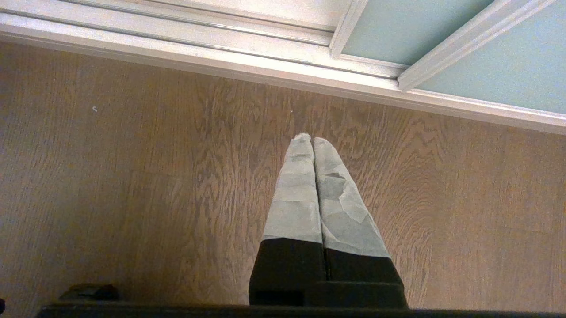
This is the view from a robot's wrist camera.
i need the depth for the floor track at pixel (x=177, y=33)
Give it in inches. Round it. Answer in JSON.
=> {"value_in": 21}
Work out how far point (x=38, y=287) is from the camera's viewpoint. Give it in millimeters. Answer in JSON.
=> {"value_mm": 586}
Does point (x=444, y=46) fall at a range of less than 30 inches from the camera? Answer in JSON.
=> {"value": true}
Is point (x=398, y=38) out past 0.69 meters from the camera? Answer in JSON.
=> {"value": false}
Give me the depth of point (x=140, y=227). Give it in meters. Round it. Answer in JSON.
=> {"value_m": 0.60}
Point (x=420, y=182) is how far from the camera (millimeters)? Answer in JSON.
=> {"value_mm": 633}
